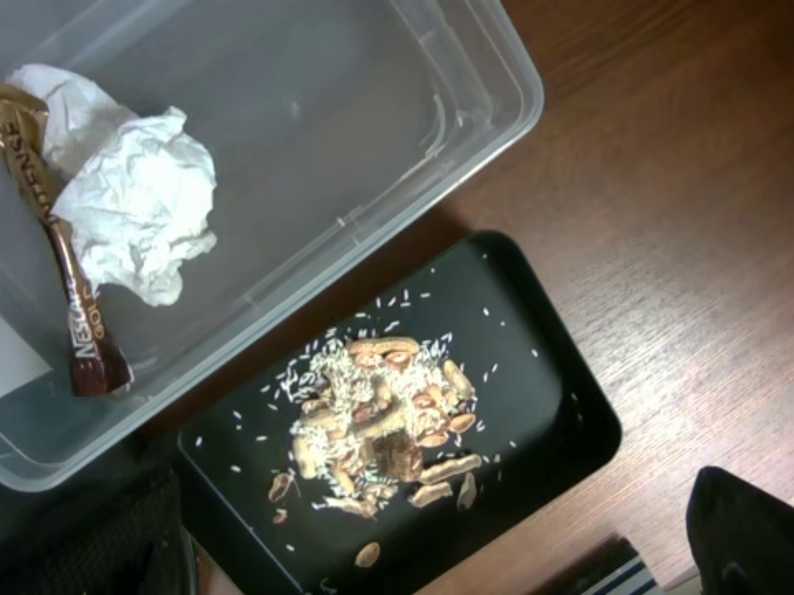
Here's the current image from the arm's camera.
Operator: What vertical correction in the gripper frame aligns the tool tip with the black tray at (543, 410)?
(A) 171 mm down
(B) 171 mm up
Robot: (A)
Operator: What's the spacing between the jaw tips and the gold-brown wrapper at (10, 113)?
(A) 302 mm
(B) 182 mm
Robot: (A)
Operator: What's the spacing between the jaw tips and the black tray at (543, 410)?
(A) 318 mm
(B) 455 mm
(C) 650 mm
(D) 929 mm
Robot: (A)
